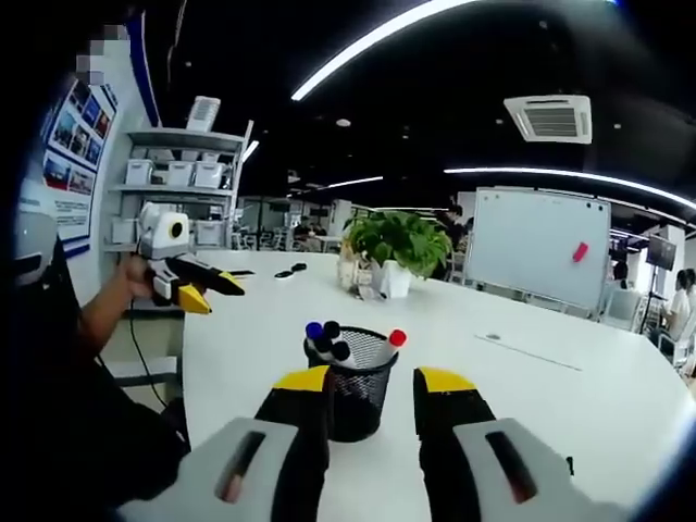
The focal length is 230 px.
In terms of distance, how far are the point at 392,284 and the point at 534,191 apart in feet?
3.461

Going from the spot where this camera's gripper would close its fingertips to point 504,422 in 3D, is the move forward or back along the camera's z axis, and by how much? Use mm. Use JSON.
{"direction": "back", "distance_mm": 78}

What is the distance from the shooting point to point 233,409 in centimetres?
18.8

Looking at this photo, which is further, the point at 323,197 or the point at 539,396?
the point at 323,197

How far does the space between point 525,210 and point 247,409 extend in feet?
4.815

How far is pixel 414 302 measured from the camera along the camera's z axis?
77.3 centimetres

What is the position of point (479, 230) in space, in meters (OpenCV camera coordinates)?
(0.724, -0.226, 1.315)

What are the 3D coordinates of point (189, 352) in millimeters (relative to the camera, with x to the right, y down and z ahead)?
(-273, 136, 262)

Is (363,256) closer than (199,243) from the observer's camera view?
Yes

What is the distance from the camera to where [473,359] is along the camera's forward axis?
0.382 meters

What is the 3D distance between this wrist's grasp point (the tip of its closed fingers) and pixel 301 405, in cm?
6.8

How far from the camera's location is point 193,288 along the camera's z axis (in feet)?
0.702

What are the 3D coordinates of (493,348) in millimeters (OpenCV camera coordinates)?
(287, 185, 431)

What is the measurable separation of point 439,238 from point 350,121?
314.7cm

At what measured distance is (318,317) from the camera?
527mm

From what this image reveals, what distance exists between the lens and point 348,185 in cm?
558.1

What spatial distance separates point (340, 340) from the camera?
167 millimetres

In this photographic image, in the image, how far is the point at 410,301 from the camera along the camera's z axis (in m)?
0.778

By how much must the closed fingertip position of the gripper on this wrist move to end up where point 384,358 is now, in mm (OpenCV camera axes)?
(6, 25, 61)

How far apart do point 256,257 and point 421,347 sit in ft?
4.108

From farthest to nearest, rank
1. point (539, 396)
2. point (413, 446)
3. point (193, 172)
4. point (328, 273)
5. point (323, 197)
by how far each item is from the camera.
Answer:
point (323, 197) > point (193, 172) > point (328, 273) > point (539, 396) > point (413, 446)

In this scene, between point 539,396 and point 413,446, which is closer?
point 413,446

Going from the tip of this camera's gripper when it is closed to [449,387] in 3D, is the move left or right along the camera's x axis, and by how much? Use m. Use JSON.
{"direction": "right", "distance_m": 0.025}

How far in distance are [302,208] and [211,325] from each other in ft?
19.028

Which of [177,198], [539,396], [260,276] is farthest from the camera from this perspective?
[177,198]

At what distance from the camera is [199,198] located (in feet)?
6.640

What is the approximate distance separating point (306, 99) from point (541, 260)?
10.554 ft
